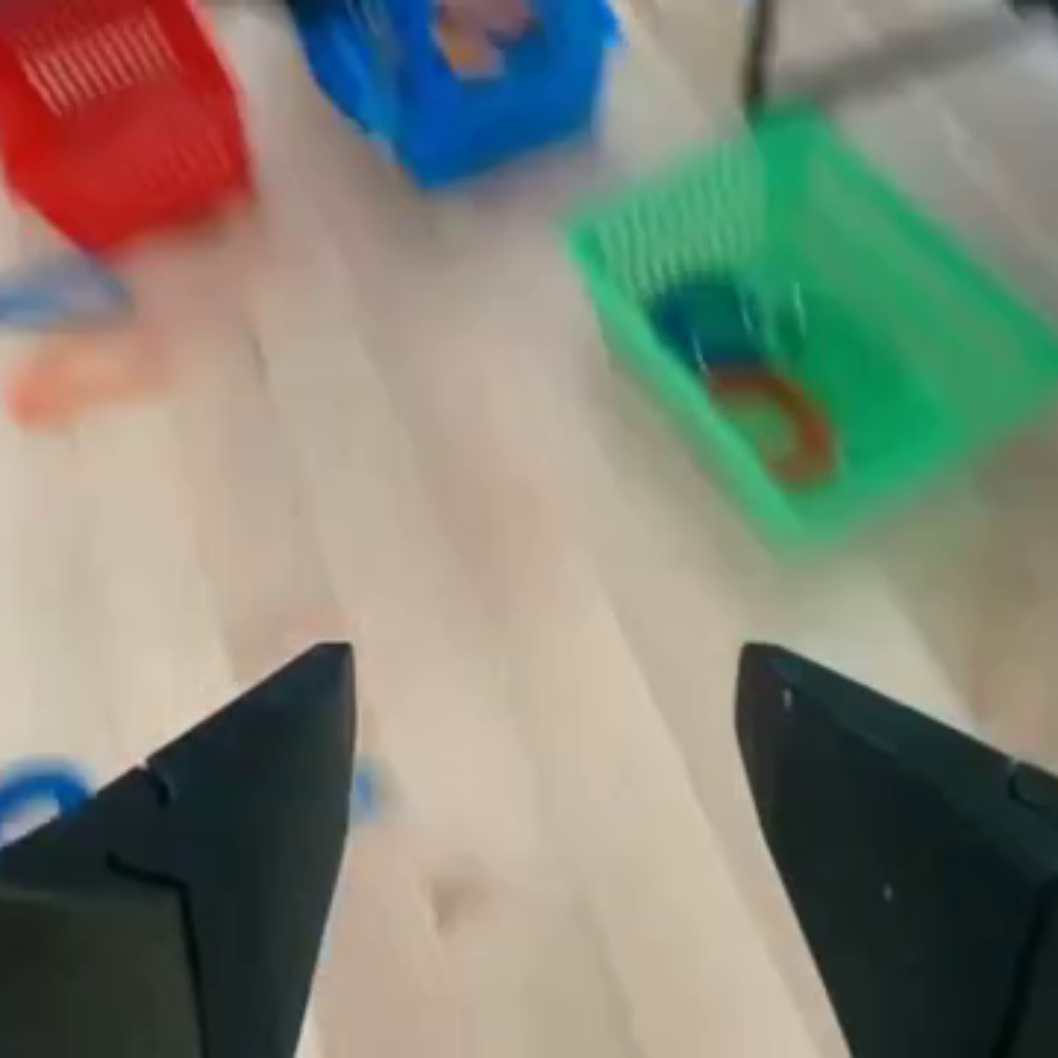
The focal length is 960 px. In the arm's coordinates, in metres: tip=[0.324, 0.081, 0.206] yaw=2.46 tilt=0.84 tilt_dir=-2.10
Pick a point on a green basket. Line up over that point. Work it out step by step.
Green basket: pixel (927, 362)
Going straight down, the gripper lands at: (620, 891)
Offset right in the image ≈ 0.130 m
Offset up in the image ≈ 0.186 m
Image right, in the arm's axes = (cos(yaw), sin(yaw)) = (cos(2.46), sin(2.46)) = (-0.777, 0.630)
Image up, in the arm's axes = (-sin(yaw), cos(yaw)) = (-0.630, -0.777)
Move = offset right × image right + offset up × image up = 0.130 × (-0.777, 0.630) + 0.186 × (-0.630, -0.777) = (-0.218, -0.063) m
New position = tip + move = (0.324, 0.081) + (-0.218, -0.063) = (0.106, 0.018) m
Length of the move = √((-0.218)² + (-0.063)²) = 0.227 m
Already lined up (within 0.02 m)? 0.227 ≥ 0.02, so no
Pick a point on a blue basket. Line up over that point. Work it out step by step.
Blue basket: pixel (451, 121)
Going straight down, the gripper lands at: (620, 891)
Offset right in the image ≈ -0.050 m
Offset up in the image ≈ 0.312 m
Image right, in the arm's axes = (cos(yaw), sin(yaw)) = (cos(2.46), sin(2.46)) = (-0.777, 0.630)
Image up, in the arm's axes = (-sin(yaw), cos(yaw)) = (-0.630, -0.777)
Move = offset right × image right + offset up × image up = -0.050 × (-0.777, 0.630) + 0.312 × (-0.630, -0.777) = (-0.158, -0.274) m
New position = tip + move = (0.324, 0.081) + (-0.158, -0.274) = (0.166, -0.193) m
Length of the move = √((-0.158)² + (-0.274)²) = 0.316 m
Already lined up (within 0.02 m)? 0.316 ≥ 0.02, so no
